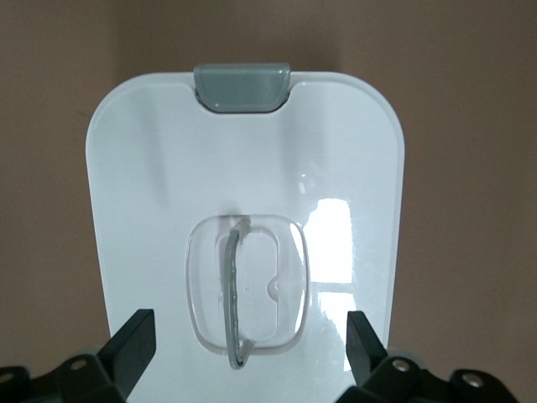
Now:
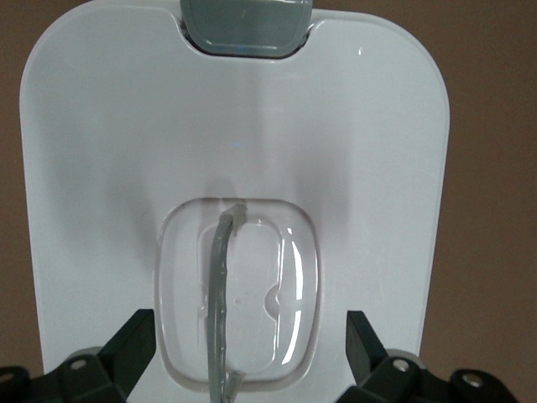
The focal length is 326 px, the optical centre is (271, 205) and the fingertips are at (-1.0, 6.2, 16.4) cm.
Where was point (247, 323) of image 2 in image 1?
[254, 305]
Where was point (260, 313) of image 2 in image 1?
[264, 297]
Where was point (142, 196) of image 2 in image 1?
[174, 216]
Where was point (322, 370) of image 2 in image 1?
[313, 339]
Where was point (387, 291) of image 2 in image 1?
[359, 280]
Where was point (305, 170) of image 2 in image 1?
[293, 192]
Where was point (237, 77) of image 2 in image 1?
[239, 128]
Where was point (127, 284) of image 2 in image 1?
[166, 278]
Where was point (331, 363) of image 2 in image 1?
[319, 334]
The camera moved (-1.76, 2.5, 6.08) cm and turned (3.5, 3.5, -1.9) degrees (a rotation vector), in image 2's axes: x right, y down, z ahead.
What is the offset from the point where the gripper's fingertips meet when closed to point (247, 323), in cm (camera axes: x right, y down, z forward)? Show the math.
Match in image 1: (254, 305)
Lens distortion: small
Without the rotation = (254, 305) rotated by (-3.5, -3.5, 1.9) degrees = (230, 327)
Parallax in x = 230 - 247 = -17 px
Pixels from centre = 230 - 271 = -41 px
Depth = (focal length * move right - pixels from centre * move ahead) / parallax = (326 * (-1.76) - (-41) * 6.08) / (-17) = (-573.76 - (-249.28)) / (-17) = -324.48 / (-17) = 19.1 cm
Right of the camera = (x - centre x) * depth / focal length = (247 - 271) * 19.1 / 326 = -1.4 cm
Down from the camera = (y - centre y) * depth / focal length = (323 - 205) * 19.1 / 326 = 6.9 cm
Offset = (right, down, depth) - fingertips = (-1.4, 6.9, 19.1) - (-1.0, 6.2, 16.4) = (-0.4, 0.7, 2.7) cm
Would the fingertips close on that exact spot? no
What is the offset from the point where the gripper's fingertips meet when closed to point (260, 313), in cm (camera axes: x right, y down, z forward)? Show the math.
Match in image 1: (264, 297)
Lens distortion: small
Without the rotation = (264, 297) rotated by (-3.5, -3.5, 1.9) degrees = (240, 319)
Parallax in x = 240 - 260 = -20 px
Pixels from centre = 240 - 271 = -31 px
Depth = (focal length * move right - pixels from centre * move ahead) / parallax = (326 * (-1.76) - (-31) * 6.08) / (-20) = (-573.76 - (-188.48)) / (-20) = -385.28 / (-20) = 19.3 cm
Right of the camera = (x - centre x) * depth / focal length = (260 - 271) * 19.3 / 326 = -0.7 cm
Down from the camera = (y - centre y) * depth / focal length = (313 - 205) * 19.3 / 326 = 6.4 cm
Offset = (right, down, depth) - fingertips = (-0.7, 6.4, 19.3) - (-1.0, 6.2, 16.4) = (0.3, 0.2, 2.9) cm
Would the fingertips close on that exact spot? no
